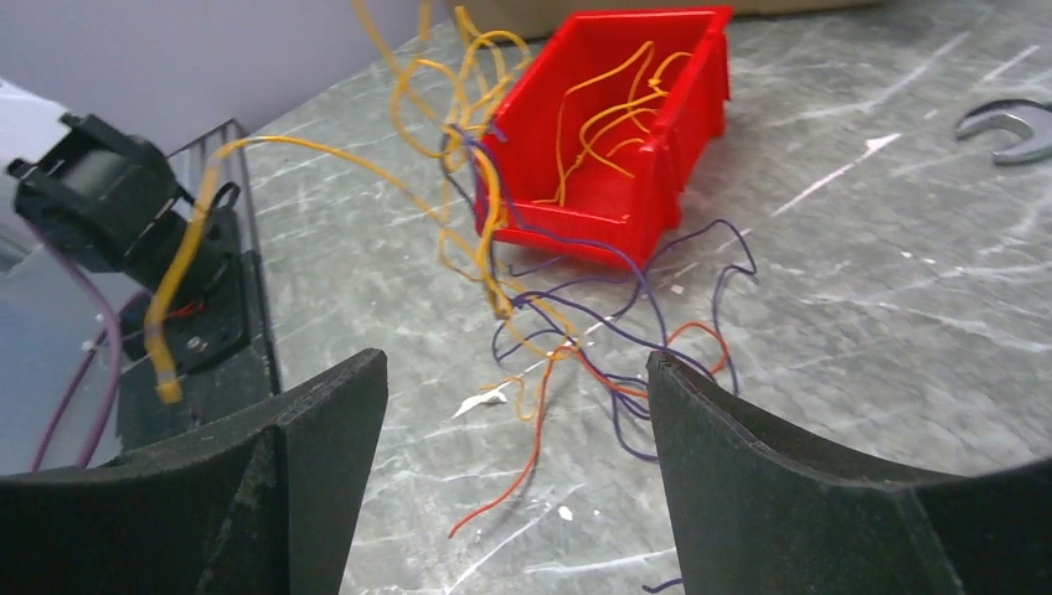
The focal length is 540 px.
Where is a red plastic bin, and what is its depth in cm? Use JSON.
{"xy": [593, 217], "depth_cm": 31.2}
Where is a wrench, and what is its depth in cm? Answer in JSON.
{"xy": [1020, 117], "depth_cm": 30.8}
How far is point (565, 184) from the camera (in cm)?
40.2
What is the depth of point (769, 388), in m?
0.269
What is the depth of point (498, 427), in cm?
30.4
